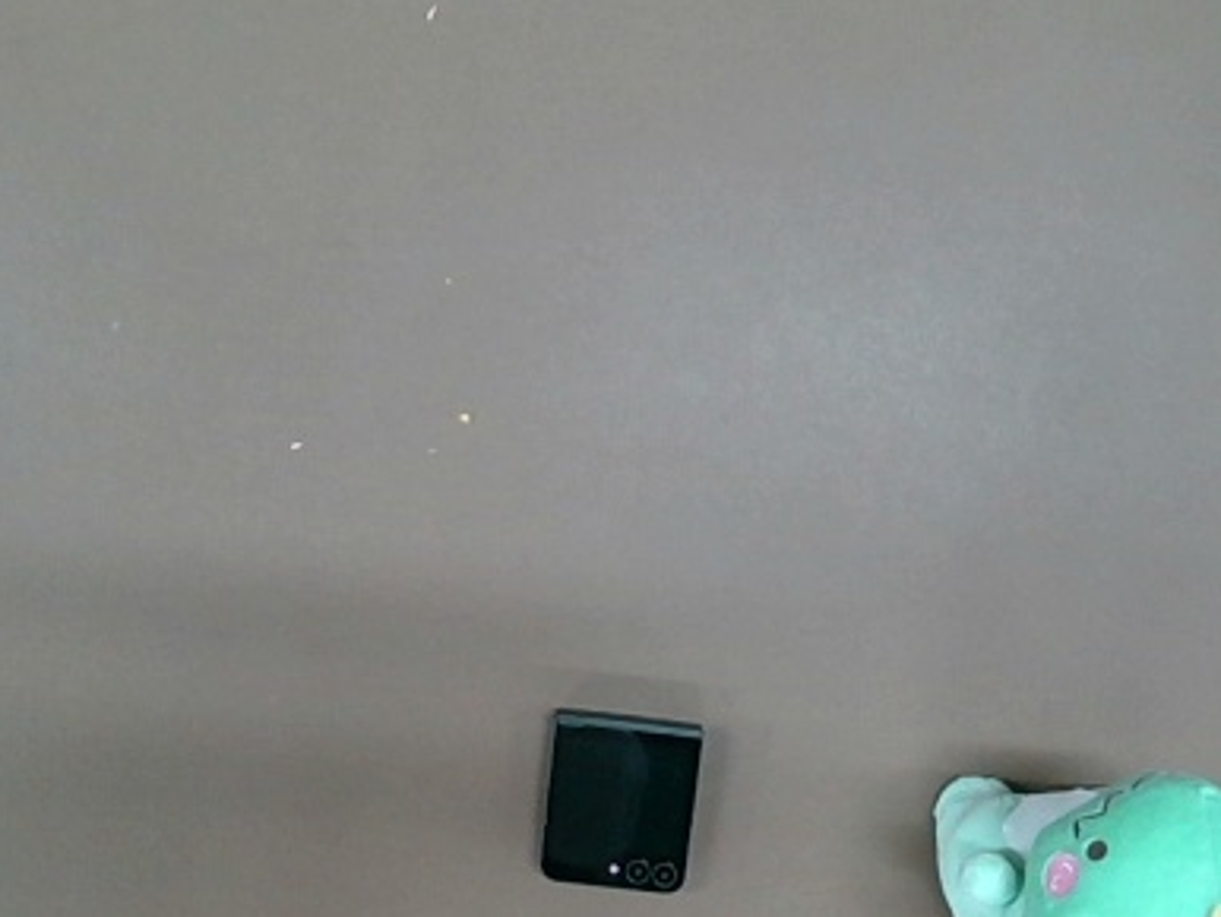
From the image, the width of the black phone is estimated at 6.8 cm.
